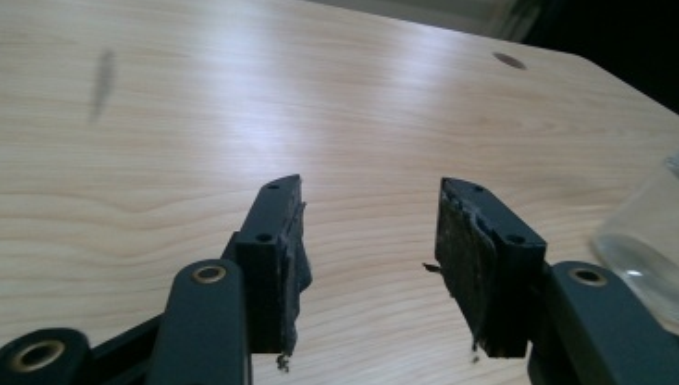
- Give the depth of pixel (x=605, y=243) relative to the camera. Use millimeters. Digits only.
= 244
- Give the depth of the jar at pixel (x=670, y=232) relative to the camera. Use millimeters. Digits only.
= 213
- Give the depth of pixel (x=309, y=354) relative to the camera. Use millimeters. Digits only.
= 145
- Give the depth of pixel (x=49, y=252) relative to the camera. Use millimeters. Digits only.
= 145
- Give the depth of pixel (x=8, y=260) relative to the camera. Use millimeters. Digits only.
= 138
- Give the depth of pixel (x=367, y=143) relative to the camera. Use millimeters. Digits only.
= 272
